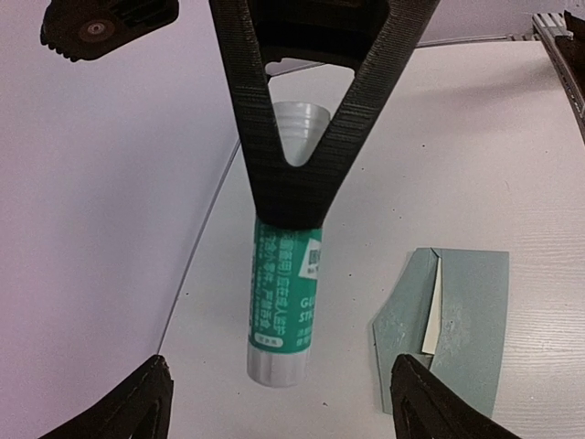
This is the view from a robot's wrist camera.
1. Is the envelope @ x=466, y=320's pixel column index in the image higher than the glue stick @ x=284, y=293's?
Yes.
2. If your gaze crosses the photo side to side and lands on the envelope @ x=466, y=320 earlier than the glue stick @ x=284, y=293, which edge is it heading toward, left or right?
Left.
